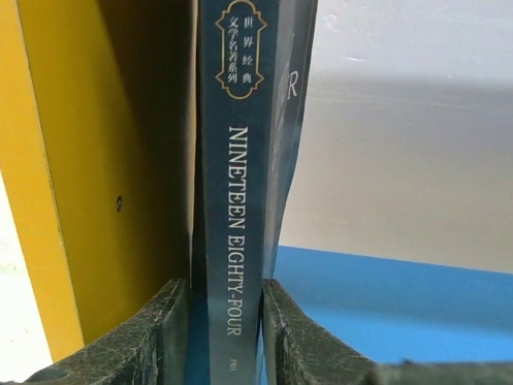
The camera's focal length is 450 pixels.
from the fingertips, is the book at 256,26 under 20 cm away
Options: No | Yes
Yes
